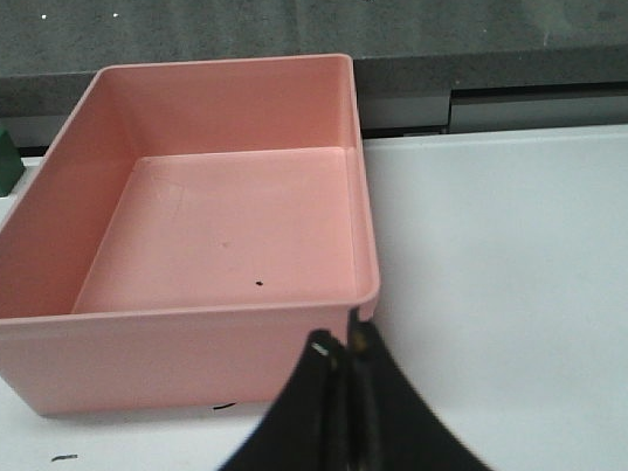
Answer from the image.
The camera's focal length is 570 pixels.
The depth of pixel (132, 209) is 21.2 in.
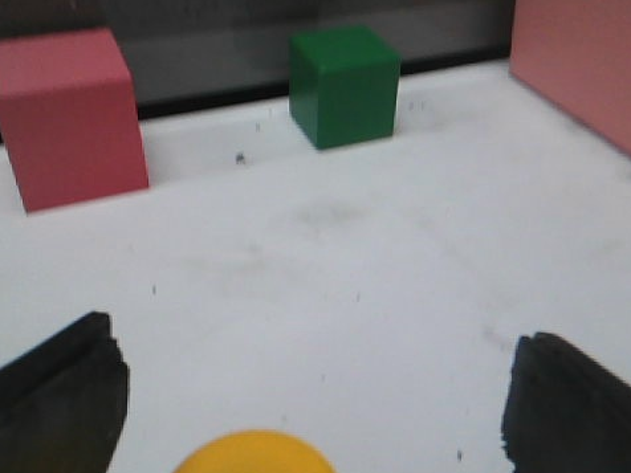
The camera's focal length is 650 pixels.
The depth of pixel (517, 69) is 17.5 in.
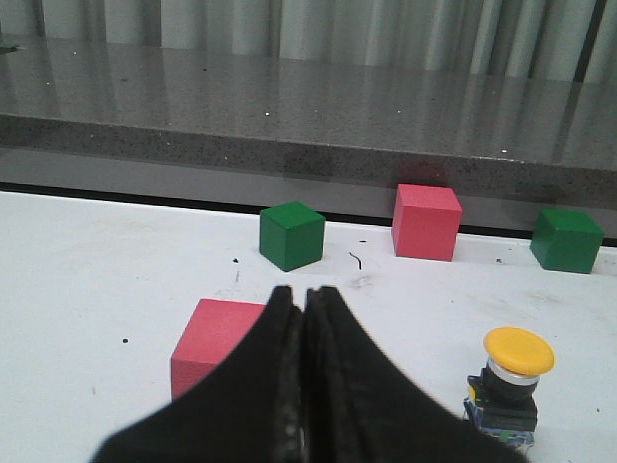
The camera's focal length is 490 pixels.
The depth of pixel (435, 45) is 43.2 in.
